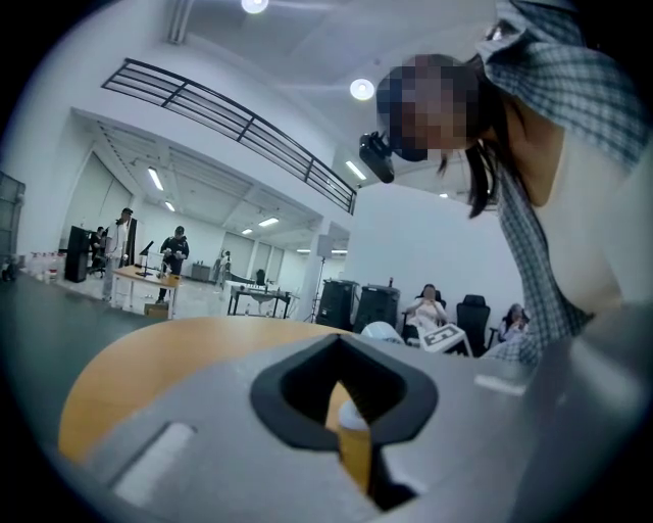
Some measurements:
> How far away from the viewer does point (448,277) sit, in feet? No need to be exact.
6
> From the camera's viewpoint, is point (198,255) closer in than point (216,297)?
No.
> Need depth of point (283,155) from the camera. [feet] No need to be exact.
8
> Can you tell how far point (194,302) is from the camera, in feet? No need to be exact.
8
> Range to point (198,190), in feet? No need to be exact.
8
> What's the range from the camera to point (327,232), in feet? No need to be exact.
10
